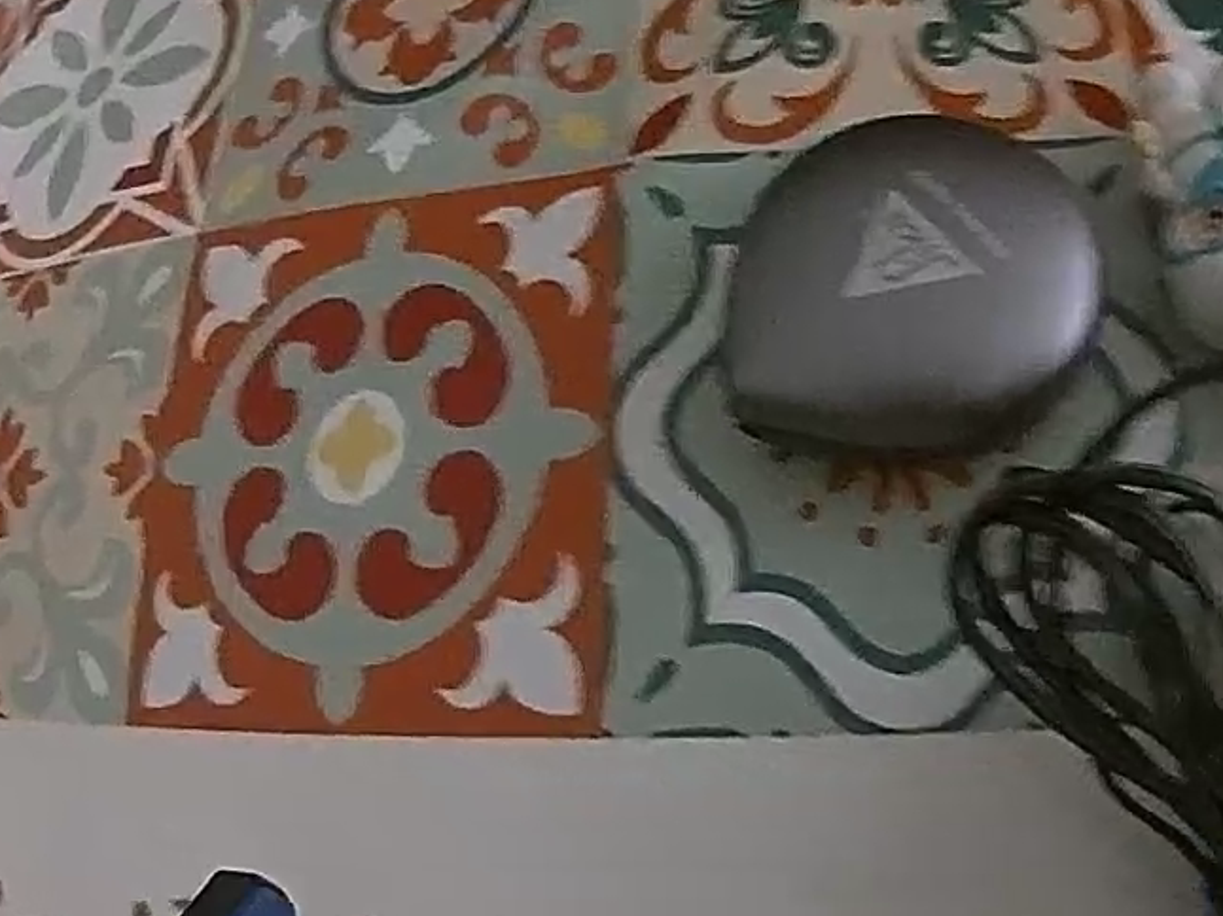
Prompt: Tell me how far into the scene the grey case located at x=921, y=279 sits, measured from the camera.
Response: About 0.159 meters.

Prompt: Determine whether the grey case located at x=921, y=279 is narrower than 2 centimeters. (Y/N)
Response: N.

